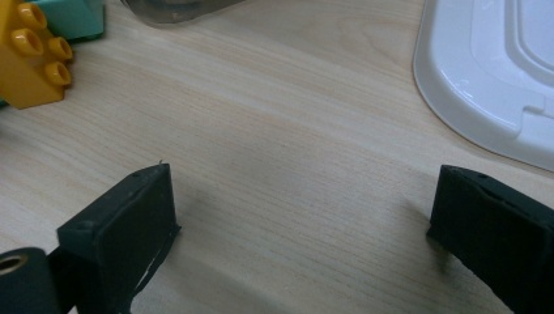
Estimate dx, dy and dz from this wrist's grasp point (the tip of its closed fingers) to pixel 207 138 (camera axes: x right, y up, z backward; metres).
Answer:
(-0.037, 0.014, -0.002)

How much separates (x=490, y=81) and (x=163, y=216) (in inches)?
4.99

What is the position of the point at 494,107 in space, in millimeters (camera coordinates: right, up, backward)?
(81, 18, -104)

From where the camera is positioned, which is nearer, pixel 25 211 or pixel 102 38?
pixel 25 211

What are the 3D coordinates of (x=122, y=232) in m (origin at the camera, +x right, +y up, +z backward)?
(-0.032, -0.015, -0.058)

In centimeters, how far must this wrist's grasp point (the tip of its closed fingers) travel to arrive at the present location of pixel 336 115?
2.9

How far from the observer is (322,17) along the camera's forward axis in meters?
0.148

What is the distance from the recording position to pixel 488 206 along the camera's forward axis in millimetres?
65

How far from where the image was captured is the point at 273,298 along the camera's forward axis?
0.286 ft

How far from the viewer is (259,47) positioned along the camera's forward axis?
5.43 inches

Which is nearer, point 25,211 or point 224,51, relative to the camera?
point 25,211

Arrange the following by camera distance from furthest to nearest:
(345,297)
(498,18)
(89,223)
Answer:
(498,18)
(345,297)
(89,223)

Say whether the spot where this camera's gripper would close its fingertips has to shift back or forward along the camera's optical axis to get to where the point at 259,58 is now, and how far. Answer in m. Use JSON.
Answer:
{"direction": "forward", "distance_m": 0.022}

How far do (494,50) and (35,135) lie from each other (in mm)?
199

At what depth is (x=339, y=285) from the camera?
8.9 centimetres

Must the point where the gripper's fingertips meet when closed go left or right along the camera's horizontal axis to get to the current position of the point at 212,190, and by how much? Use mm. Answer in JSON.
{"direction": "left", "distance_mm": 32}

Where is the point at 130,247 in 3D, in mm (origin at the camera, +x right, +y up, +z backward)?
(-31, -20, -61)

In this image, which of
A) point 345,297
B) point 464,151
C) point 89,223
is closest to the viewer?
point 89,223

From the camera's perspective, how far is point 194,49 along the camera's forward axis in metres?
0.138

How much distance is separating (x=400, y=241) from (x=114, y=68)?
0.465 feet

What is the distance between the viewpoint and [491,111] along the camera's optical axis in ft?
0.340

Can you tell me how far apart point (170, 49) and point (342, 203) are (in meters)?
0.109

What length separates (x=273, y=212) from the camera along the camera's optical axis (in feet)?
0.327

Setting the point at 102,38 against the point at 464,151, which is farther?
the point at 102,38

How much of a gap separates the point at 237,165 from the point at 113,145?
51 millimetres

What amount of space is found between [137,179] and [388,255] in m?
0.079

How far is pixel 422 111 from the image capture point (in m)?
0.119
